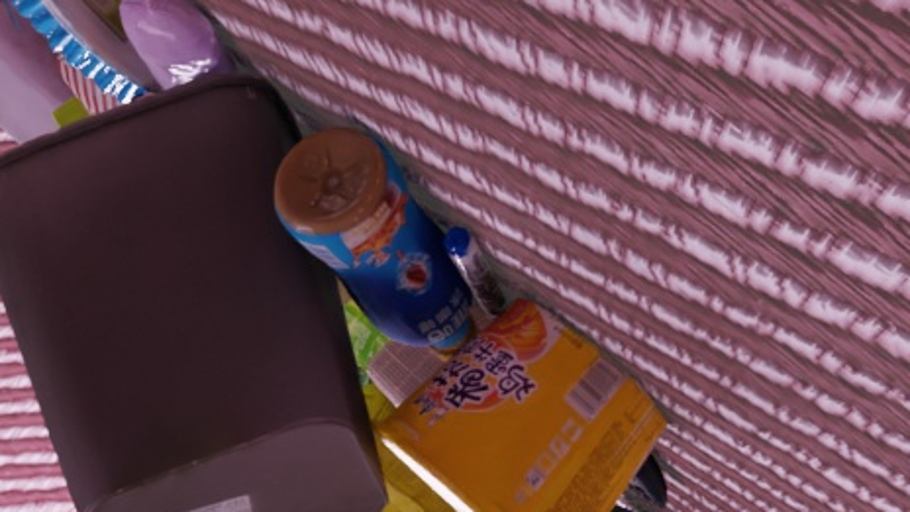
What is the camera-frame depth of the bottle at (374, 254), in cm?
98.6
